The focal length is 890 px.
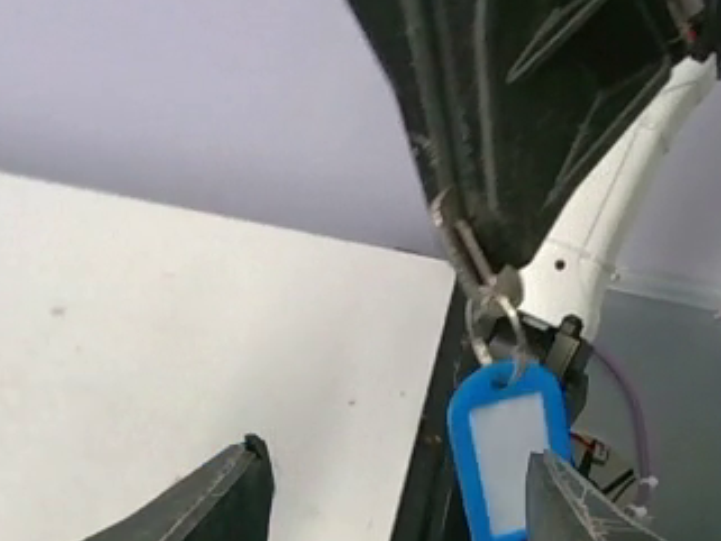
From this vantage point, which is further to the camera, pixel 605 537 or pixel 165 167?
pixel 165 167

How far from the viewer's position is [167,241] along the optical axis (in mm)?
844

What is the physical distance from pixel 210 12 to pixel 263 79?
0.242 feet

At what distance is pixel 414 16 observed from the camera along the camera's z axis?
17.6 cm

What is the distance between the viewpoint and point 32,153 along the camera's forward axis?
96.3cm

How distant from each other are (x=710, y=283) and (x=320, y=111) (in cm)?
41.1

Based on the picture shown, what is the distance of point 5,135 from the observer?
3.148ft

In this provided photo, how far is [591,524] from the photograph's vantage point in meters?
0.101

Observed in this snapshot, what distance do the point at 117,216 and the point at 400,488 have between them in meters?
0.410

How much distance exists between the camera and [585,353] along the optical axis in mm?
548

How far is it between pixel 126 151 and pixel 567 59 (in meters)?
0.797

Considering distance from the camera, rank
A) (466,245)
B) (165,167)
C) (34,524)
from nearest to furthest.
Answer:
(466,245)
(34,524)
(165,167)

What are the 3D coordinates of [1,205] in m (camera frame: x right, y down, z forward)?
(-0.339, -0.060, 0.871)

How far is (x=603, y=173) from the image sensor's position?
1.791 feet

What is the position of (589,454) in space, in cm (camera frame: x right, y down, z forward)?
(17.9, 14.4, 67.1)

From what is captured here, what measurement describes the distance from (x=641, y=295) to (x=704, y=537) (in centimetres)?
28.4

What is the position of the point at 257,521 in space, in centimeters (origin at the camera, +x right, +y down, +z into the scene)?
(-1.7, 4.1, 14.1)

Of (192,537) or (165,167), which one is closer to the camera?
(192,537)

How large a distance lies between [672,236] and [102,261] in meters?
0.529

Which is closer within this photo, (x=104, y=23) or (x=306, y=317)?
(x=306, y=317)

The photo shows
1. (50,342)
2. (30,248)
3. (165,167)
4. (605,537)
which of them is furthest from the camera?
(165,167)

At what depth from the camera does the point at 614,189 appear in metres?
0.544

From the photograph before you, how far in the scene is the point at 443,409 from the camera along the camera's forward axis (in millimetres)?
692
